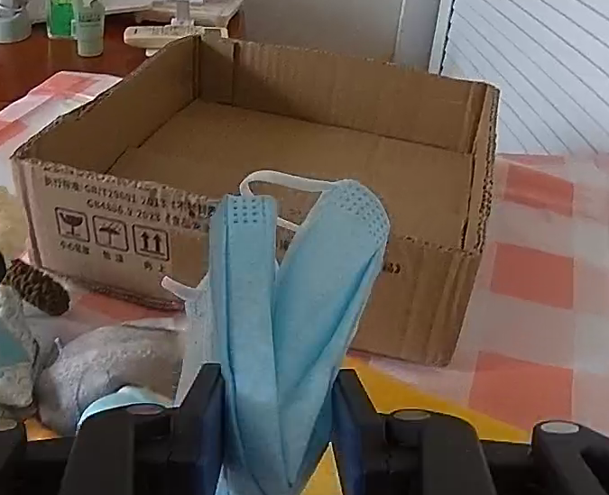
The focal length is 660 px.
Prompt: Between the blue face mask seen at [294, 322] and pixel [55, 143], which is at greater depth?
Response: Pixel [55, 143] is more distant.

Prompt: I wonder if pixel [72, 98] is further away from the camera than pixel [407, 308]. Answer yes or no.
Response: yes

Prompt: From where this photo was taken, how far away is pixel [145, 78] (meters)?
Response: I'd estimate 0.473 metres.

Prompt: Quick one: depth of pixel [34, 421] (meters)?
Response: Estimated at 0.283 metres.

Prompt: Compute the norm of the vector from the blue face mask seen at [294, 322] to pixel [395, 339]. I need it in meters.
Response: It's about 0.206 metres.

